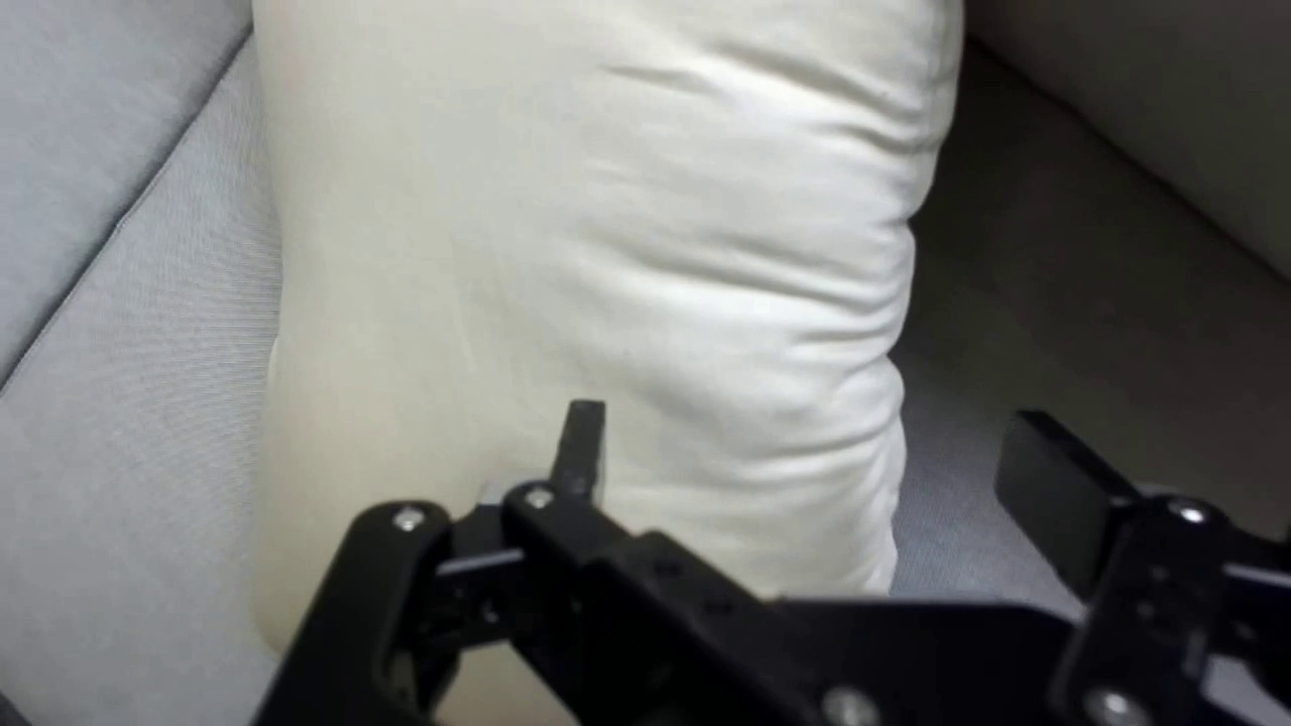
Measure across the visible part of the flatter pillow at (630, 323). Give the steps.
True size ≈ 20.2 cm
Edges: (280, 323), (901, 323)
Size in the image = 901 - 280 = 621 px
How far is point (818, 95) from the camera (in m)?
0.181
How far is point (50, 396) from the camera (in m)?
0.432
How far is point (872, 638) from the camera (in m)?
0.088
